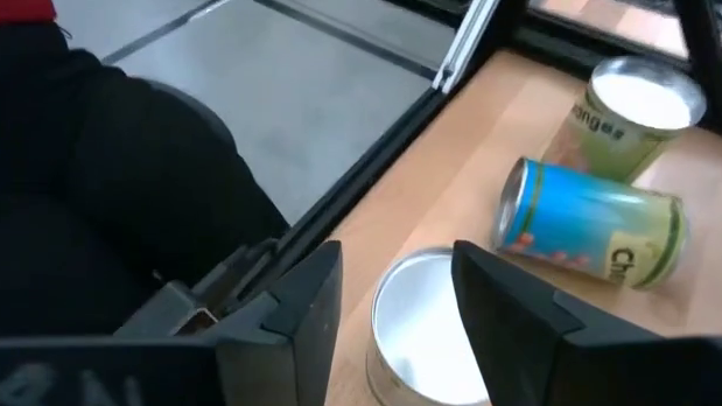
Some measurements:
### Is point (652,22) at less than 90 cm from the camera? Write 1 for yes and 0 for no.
1

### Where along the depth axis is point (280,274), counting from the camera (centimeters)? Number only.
27.2

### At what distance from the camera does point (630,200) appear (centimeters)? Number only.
23.0

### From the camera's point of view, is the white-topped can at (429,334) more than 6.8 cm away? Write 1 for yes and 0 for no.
1

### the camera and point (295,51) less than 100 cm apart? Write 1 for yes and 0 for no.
0

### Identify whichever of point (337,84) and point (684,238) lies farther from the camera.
point (337,84)

